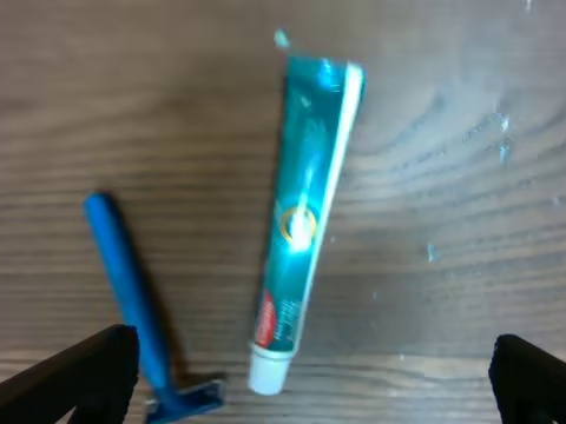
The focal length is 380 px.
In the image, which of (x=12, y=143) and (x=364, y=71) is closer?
(x=364, y=71)

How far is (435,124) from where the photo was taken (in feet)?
0.539

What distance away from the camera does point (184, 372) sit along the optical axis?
0.639ft

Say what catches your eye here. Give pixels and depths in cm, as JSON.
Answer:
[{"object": "blue razor", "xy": [136, 299], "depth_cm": 17.7}, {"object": "teal toothpaste tube", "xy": [305, 218], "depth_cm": 16.0}]

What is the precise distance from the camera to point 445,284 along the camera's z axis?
0.173 m

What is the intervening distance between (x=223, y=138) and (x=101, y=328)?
0.113 m

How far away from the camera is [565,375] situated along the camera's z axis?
0.217 feet

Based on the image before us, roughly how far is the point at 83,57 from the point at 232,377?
16.7 centimetres

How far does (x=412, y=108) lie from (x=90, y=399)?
6.02 inches

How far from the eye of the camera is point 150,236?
0.187 metres

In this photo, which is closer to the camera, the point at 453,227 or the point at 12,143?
the point at 453,227

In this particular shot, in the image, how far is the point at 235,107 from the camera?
0.572 feet

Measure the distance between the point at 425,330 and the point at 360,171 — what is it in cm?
8.2

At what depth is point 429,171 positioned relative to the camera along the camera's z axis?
0.167 meters

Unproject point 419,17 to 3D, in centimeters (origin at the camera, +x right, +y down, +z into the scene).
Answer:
(5.8, -8.4, 15.9)

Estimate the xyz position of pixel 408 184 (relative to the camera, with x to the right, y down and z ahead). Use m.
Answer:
(0.057, -0.012, 0.169)

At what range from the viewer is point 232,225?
0.182m
